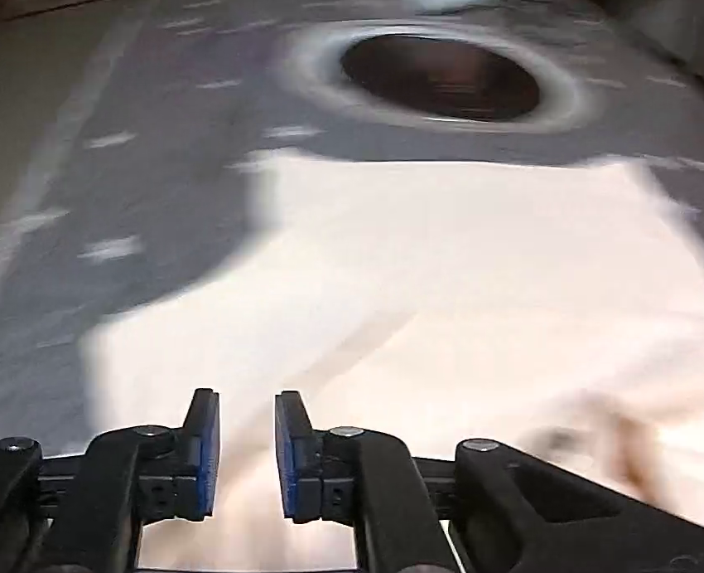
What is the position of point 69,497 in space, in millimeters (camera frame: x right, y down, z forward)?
(-39, 31, 77)

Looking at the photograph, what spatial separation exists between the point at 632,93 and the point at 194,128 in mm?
457

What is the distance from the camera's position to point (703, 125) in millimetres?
551

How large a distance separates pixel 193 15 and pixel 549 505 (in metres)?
0.736

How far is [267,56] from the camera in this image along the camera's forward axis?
574mm

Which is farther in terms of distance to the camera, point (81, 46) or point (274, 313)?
point (81, 46)

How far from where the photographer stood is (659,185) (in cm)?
44.1

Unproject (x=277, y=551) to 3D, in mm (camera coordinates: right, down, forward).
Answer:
(-24, 95, 206)

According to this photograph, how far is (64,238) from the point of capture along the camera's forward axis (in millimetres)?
337

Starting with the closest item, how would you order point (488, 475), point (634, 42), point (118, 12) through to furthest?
point (488, 475) < point (634, 42) < point (118, 12)

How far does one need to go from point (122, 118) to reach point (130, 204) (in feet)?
0.436

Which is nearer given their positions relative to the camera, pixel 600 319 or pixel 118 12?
pixel 600 319

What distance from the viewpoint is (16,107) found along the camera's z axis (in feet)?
6.386

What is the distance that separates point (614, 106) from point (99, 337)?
0.516 metres

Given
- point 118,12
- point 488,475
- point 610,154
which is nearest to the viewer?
point 488,475

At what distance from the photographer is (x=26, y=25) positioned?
8.912 feet

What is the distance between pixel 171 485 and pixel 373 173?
12.70 inches

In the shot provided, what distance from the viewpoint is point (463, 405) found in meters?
0.263

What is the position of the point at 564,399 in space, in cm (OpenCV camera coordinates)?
(9.9, 5.2, 26.9)

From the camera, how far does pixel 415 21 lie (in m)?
0.701

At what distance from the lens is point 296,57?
1.894 ft

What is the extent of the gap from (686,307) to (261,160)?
0.295 metres

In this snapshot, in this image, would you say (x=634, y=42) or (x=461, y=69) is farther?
(x=634, y=42)
